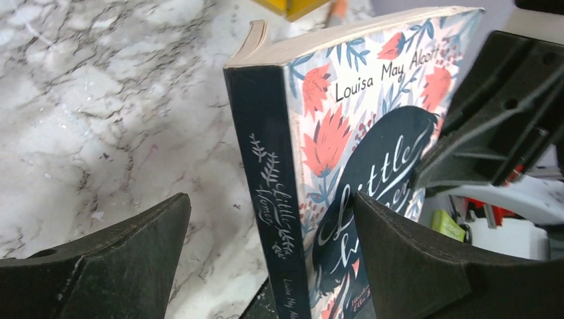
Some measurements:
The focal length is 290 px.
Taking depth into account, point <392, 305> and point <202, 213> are 22 cm apart.
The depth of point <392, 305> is 10 cm.
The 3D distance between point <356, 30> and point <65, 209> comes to 23 cm.
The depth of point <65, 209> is 21 cm.
